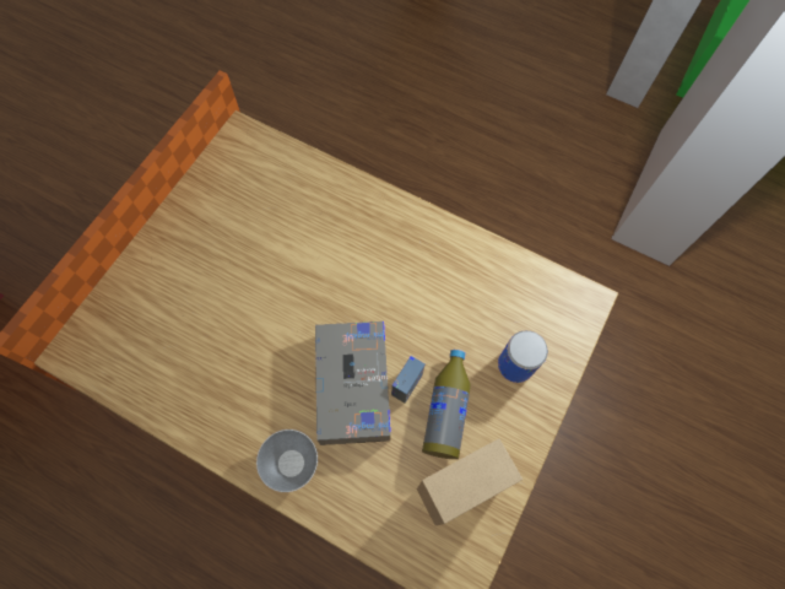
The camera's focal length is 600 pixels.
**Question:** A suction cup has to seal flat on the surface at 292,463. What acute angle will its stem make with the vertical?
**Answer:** 0 degrees

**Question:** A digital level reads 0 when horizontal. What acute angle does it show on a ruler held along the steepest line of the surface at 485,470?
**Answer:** 0 degrees

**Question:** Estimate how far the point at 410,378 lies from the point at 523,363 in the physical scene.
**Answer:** 20.5 cm

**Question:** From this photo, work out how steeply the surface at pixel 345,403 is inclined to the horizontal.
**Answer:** 0 degrees

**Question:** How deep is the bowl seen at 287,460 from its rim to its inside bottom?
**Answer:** 5.0 cm

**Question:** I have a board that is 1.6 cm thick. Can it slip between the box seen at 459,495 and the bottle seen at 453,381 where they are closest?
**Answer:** no

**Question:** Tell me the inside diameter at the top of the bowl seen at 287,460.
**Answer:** 10.5 cm

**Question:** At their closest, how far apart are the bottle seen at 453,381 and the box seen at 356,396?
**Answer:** 6.0 cm

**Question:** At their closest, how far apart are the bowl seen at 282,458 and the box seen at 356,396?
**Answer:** 0.8 cm

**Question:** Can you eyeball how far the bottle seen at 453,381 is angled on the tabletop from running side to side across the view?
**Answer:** 78 degrees

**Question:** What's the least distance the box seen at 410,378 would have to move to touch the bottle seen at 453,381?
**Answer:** 2.6 cm

